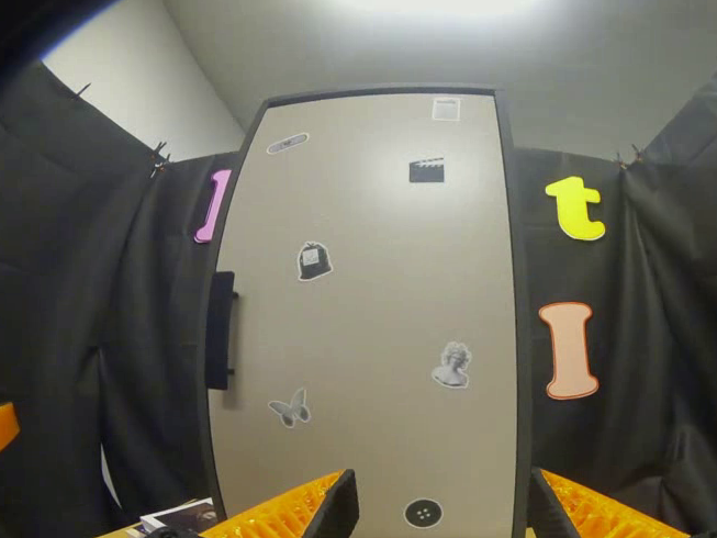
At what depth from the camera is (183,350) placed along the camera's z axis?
1.018 m

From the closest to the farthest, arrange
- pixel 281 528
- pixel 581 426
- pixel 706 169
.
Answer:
pixel 281 528
pixel 706 169
pixel 581 426

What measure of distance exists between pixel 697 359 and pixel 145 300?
1691 mm

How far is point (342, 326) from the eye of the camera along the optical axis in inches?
15.05

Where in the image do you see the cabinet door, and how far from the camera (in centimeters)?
(367, 342), 37.0 centimeters

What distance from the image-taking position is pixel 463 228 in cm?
38.8

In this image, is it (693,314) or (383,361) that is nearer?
(383,361)

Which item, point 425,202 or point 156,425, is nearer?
point 425,202

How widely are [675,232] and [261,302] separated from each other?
97.5 cm

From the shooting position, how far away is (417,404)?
1.102 feet

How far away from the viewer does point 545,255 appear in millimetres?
965

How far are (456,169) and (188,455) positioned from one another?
3.750 ft

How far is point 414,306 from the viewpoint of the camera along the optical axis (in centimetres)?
37.1

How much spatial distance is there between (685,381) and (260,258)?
39.16 inches

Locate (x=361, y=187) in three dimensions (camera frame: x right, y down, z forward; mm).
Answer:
(0, -118, 437)

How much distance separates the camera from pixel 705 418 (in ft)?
1.432

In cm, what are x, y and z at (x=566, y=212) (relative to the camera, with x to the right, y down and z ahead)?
(66.8, -24.2, 100.4)

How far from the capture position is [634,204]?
869 mm
